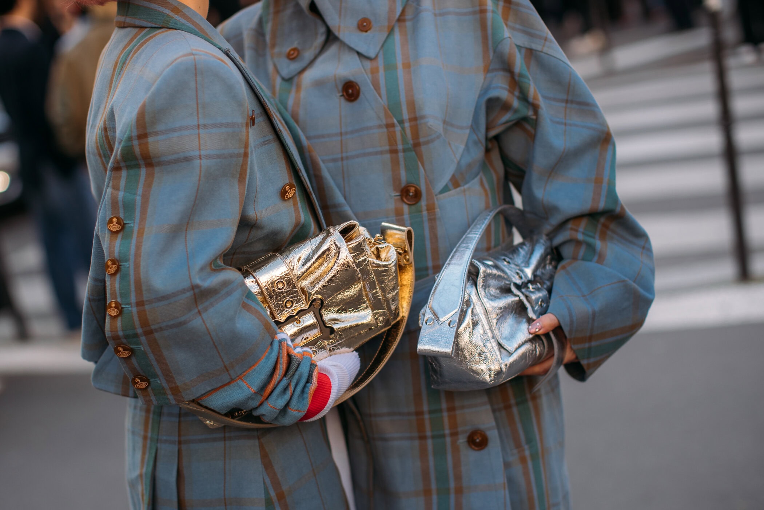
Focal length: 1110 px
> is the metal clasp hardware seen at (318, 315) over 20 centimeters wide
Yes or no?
no
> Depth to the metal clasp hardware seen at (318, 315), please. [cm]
It's about 138.4 centimeters away.
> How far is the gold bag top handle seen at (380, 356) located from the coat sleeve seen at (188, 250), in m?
0.327 meters or so.
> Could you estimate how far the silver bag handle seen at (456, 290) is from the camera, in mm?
I'd estimate 1389 millimeters.
